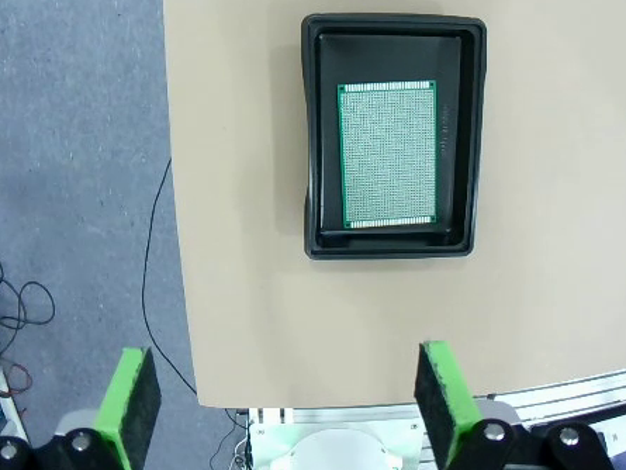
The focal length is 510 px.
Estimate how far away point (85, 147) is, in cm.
127.3
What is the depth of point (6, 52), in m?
1.20
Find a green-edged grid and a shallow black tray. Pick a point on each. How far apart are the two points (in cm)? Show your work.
Green-edged grid: pixel (388, 117), depth ≈ 39.7 cm
Shallow black tray: pixel (348, 47), depth ≈ 38.1 cm
Difference across the image ≈ 6.3 cm
Depth difference = 39.7 - 38.1 = 1.6 cm
Straight-line distance = √(difference across the image² + depth difference²) = √(6.3² + 1.6²) = 6.5 cm
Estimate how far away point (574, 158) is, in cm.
40.5
